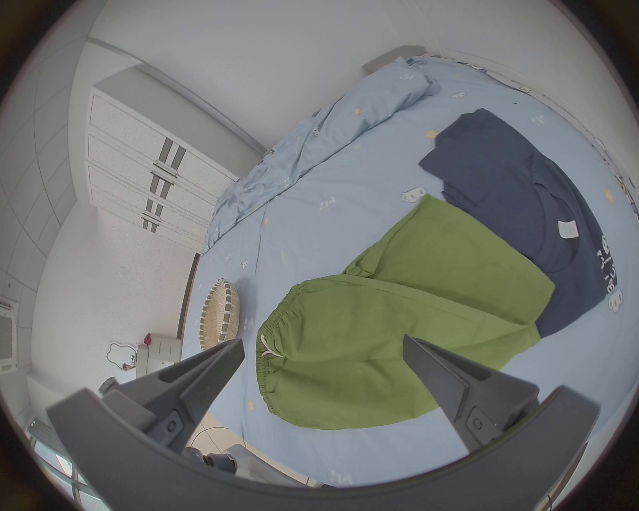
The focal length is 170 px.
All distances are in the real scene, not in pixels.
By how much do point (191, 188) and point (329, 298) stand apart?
5.241ft

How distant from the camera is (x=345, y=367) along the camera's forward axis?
0.823 feet

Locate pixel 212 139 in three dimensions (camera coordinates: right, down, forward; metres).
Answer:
(-0.850, -0.940, 1.089)

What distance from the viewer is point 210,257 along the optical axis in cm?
103.3

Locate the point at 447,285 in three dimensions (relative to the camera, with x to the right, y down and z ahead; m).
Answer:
(0.190, 0.044, 0.216)

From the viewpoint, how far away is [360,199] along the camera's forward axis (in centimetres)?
40.2

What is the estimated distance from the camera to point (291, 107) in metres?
1.172

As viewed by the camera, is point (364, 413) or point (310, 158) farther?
point (310, 158)

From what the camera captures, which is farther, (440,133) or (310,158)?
(310,158)

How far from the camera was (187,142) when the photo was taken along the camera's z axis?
896 mm

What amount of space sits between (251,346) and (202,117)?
1.734 metres

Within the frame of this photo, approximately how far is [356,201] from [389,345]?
1.059ft

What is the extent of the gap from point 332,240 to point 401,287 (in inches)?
7.99

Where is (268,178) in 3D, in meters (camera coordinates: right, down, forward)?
(-0.221, -0.344, 0.706)

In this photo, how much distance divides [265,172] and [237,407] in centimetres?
95.1

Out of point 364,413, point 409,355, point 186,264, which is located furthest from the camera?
point 186,264

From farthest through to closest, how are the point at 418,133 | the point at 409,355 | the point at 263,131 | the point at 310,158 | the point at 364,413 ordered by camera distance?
the point at 263,131
the point at 310,158
the point at 418,133
the point at 364,413
the point at 409,355

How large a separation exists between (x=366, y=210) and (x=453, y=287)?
9.47 inches

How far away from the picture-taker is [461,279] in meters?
0.203

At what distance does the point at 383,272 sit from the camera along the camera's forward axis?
280mm

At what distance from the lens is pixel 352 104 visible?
48.9cm

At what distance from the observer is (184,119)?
89.0 centimetres
